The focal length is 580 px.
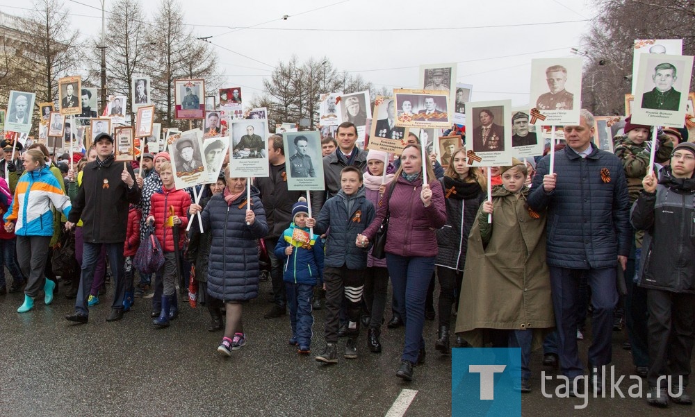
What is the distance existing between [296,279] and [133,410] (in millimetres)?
1980

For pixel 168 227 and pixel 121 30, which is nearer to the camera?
pixel 168 227

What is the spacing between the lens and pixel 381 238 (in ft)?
17.9

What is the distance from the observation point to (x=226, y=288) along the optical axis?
224 inches

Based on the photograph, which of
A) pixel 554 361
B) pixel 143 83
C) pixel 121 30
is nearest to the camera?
pixel 554 361

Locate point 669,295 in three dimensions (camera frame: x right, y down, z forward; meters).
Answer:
(2.56, 0.69, 4.61)

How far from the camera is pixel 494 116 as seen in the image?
508 cm

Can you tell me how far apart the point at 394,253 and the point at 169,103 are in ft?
99.4

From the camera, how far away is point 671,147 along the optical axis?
5.88 metres

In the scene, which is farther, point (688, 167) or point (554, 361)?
point (554, 361)

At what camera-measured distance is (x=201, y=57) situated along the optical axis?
3388 cm

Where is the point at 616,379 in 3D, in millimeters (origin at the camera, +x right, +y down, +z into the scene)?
(2343, 1491, 5047)

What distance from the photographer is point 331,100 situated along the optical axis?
1312 cm

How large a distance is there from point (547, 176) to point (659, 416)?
1.96m

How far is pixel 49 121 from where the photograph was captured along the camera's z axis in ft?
39.6

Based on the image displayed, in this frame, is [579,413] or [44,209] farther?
[44,209]

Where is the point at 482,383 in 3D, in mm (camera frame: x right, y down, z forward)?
(1158, 1500, 4957)

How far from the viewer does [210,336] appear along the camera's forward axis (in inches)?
248

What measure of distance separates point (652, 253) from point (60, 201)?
6966mm

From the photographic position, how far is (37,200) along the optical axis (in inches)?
299

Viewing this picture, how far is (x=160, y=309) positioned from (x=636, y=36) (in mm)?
21576

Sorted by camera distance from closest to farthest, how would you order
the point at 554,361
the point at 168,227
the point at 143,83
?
the point at 554,361 → the point at 168,227 → the point at 143,83

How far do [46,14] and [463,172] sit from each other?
30.9 meters
